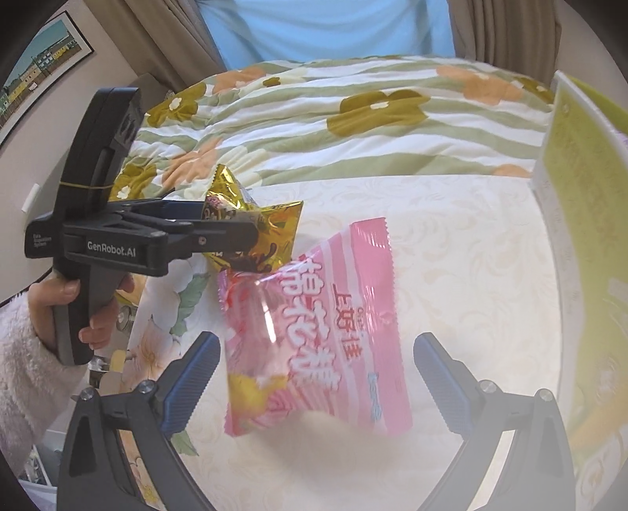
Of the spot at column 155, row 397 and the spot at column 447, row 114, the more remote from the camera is the spot at column 447, row 114.
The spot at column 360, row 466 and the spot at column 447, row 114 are 686 mm apart.
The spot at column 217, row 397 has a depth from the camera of 155 mm.
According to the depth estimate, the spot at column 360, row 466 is 110 mm from the camera.
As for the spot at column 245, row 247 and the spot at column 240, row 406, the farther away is the spot at column 245, row 247.
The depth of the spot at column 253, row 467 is 125 mm.
